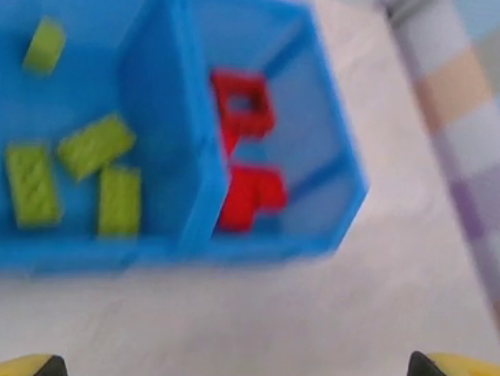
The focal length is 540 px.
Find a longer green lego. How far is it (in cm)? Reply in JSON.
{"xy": [29, 170], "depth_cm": 41.0}
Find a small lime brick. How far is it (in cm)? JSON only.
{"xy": [47, 43], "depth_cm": 44.4}
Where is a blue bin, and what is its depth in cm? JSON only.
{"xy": [148, 25], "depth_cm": 46.4}
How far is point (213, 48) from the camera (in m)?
0.539
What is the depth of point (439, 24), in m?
0.823
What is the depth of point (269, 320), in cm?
48.6
